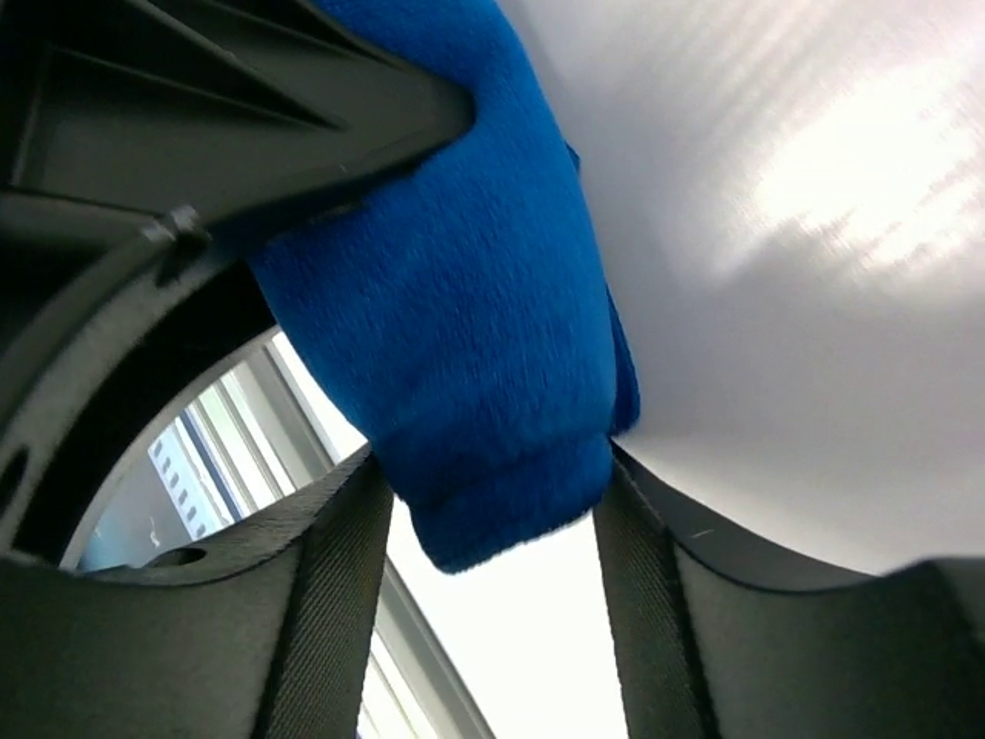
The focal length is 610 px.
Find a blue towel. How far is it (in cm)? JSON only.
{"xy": [450, 311], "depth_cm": 11.1}
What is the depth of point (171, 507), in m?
0.357
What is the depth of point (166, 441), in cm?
33.6
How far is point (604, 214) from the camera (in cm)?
14.1
